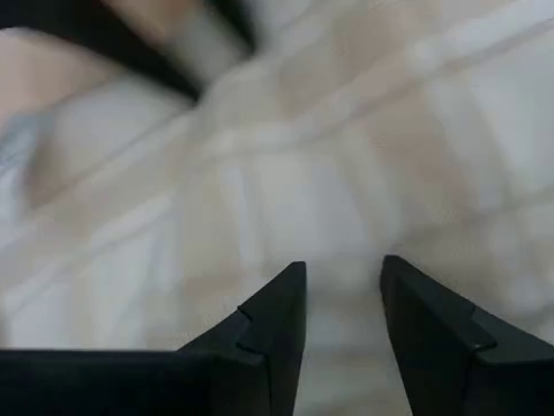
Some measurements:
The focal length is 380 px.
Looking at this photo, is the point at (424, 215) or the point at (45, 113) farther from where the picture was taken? the point at (45, 113)
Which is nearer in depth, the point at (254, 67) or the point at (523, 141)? the point at (523, 141)
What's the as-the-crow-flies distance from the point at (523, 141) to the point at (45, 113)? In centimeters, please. 22.5 centimetres
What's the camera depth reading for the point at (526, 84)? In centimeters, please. 10.1 centimetres
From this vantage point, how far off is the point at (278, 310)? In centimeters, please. 7.2 centimetres
